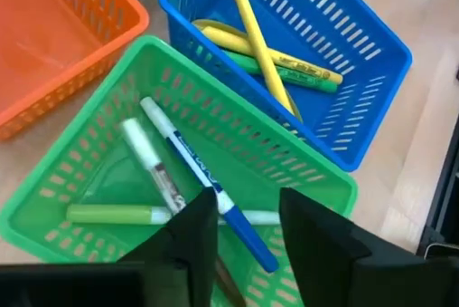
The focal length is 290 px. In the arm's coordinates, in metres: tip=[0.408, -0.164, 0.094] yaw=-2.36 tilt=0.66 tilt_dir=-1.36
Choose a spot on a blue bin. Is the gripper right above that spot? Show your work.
Blue bin: at (361, 81)
Spot straight below the gripper: (180, 201)
Gap right in the image ≈ 0.140 m
Gap up in the image ≈ 0.095 m
Image right, in the arm's axes = (cos(yaw), sin(yaw)) = (cos(-2.36), sin(-2.36)) = (-0.710, -0.704)
Image up, in the arm's axes = (-sin(yaw), cos(yaw)) = (0.704, -0.710)
Move = gap right * image right + gap up * image up = 0.140 * (-0.710, -0.704) + 0.095 * (0.704, -0.710) = (-0.033, -0.166) m
Target = tip + move = (0.408, -0.164) + (-0.033, -0.166) = (0.375, -0.330) m
Distance to move = sqrt((-0.033)^2 + (-0.166)^2) = 0.169 m
Lined up (within 0.02 m)? 0.169 >= 0.02, so no
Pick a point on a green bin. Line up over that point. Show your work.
Green bin: at (55, 180)
Spot straight below the gripper: (180, 201)
Gap right in the image ≈ -0.070 m
Gap up in the image ≈ 0.009 m
Image right, in the arm's axes = (cos(yaw), sin(yaw)) = (cos(-2.36), sin(-2.36)) = (-0.710, -0.704)
Image up, in the arm's axes = (-sin(yaw), cos(yaw)) = (0.704, -0.710)
Move = gap right * image right + gap up * image up = -0.070 * (-0.710, -0.704) + 0.009 * (0.704, -0.710) = (0.056, 0.043) m
Target = tip + move = (0.408, -0.164) + (0.056, 0.043) = (0.464, -0.121) m
Distance to move = sqrt(0.056^2 + 0.043^2) = 0.071 m
Lined up before the move (within 0.02 m)? 0.071 >= 0.02, so no
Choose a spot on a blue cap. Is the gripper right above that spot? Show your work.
Blue cap: at (251, 239)
Spot straight below the gripper: (180, 201)
Gap right in the image ≈ 0.038 m
Gap up in the image ≈ -0.022 m
Image right, in the arm's axes = (cos(yaw), sin(yaw)) = (cos(-2.36), sin(-2.36)) = (-0.710, -0.704)
Image up, in the arm's axes = (-sin(yaw), cos(yaw)) = (0.704, -0.710)
Move = gap right * image right + gap up * image up = 0.038 * (-0.710, -0.704) + (-0.022) * (0.704, -0.710) = (-0.042, -0.011) m
Target = tip + move = (0.408, -0.164) + (-0.042, -0.011) = (0.366, -0.175) m
Distance to move = sqrt((-0.042)^2 + (-0.011)^2) = 0.043 m
Lined up (within 0.02 m)? 0.043 >= 0.02, so no
